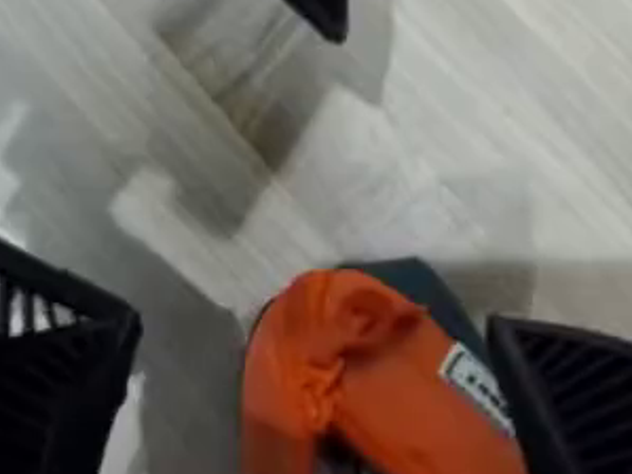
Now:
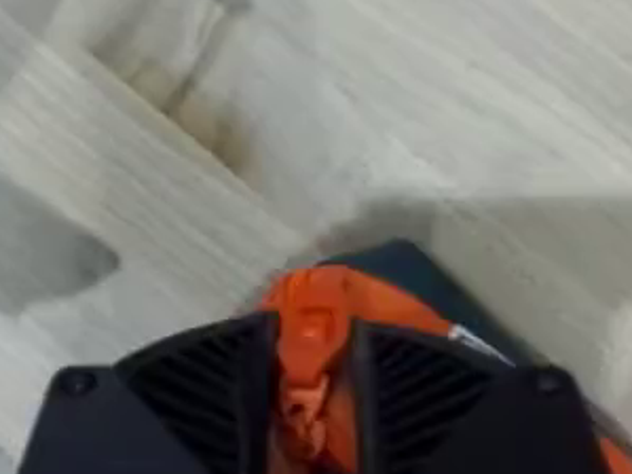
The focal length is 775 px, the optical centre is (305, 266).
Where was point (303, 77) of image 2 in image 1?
[350, 93]
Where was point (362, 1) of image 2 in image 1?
[417, 34]
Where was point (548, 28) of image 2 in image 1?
[580, 91]
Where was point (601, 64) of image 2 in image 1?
[621, 132]
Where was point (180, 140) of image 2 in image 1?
[226, 129]
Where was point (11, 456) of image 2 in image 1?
hidden
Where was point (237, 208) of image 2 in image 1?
[268, 201]
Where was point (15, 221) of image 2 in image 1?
[55, 175]
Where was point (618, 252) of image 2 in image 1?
[607, 304]
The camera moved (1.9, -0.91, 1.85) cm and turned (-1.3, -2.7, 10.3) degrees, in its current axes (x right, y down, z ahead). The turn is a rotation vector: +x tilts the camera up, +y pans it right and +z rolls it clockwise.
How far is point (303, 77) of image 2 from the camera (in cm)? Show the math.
In image 1: (350, 93)
Lens distortion: small
Corrected for the turn = (350, 93) rotated by (1.3, 2.7, -10.3) degrees = (353, 65)
Shift in x = 353 − 303 = 50 px
Pixels from centre = 353 − 305 = 48 px
Depth = (focal length × move right − pixels from centre × move ahead) / shift = (775 × 1.9 − 48 × 1.85) / 50 = (1472.5 − 88.8) / 50 = 1383.7 / 50 = 27.7 cm
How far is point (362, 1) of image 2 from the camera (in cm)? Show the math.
In image 1: (417, 34)
Lens distortion: small
Corrected for the turn = (417, 34) rotated by (1.3, 2.7, -10.3) degrees = (410, -7)
Shift in x = 410 − 362 = 48 px
Pixels from centre = 410 − 305 = 105 px
Depth = (focal length × move right − pixels from centre × move ahead) / shift = (775 × 1.9 − 105 × 1.85) / 48 = (1472.5 − 194.25) / 48 = 1278.25 / 48 = 26.6 cm
